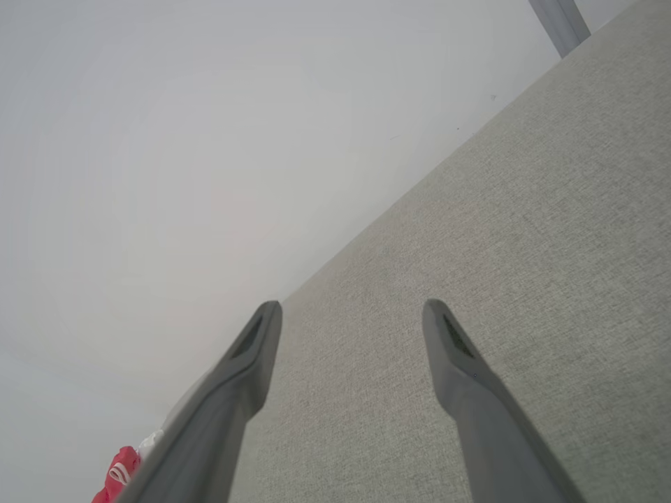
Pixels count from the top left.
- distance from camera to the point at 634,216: 7 in
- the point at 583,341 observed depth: 7 in
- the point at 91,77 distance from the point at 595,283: 27 in
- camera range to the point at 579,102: 11 in
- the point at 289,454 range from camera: 11 in
